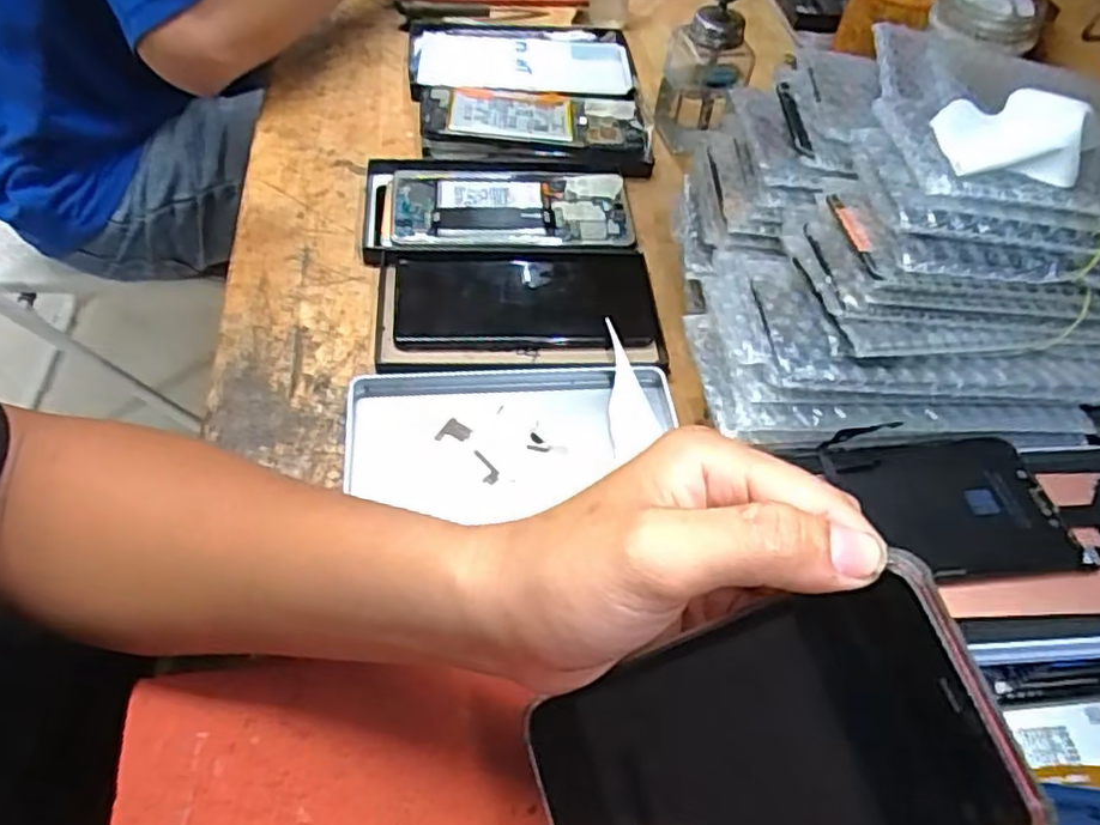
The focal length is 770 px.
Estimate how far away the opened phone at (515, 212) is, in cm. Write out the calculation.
Edges: (364, 212), (631, 212)
Physical size parallel to the image plane ~ 18.7 cm
Apparent size = 631 - 364 = 267 px
Depth = focal length * physical size / apparent size = 770 * 18.7 / 267 = 53.9 cm
